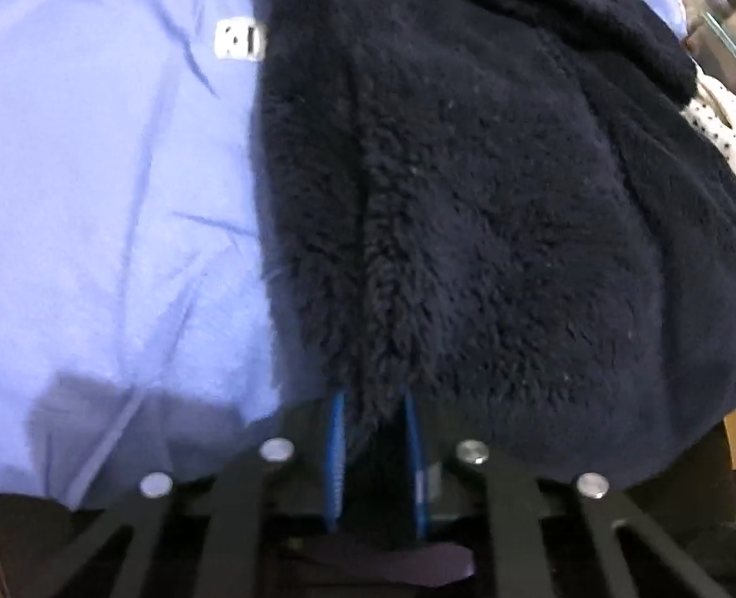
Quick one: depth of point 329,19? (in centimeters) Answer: 15.8 centimeters, roughly.
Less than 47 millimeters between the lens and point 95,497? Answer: no
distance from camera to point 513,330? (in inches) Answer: Estimated at 5.9 inches.
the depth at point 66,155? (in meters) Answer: Close to 0.134 meters.
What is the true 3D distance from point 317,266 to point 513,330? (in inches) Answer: Straight line: 3.2 inches.
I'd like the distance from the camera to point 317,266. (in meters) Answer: Approximately 0.138 meters.
